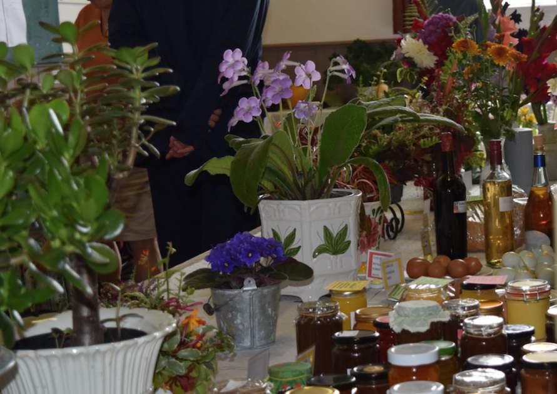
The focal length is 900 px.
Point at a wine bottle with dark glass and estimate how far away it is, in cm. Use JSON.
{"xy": [449, 205], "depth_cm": 208.3}
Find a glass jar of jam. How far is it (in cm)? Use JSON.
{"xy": [318, 331], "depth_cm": 149.6}
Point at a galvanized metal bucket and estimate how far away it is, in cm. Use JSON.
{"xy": [248, 314], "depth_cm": 162.0}
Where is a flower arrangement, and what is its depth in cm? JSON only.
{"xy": [249, 262], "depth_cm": 162.0}
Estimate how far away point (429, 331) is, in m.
1.385
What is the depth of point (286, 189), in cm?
196.0
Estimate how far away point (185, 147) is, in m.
2.729
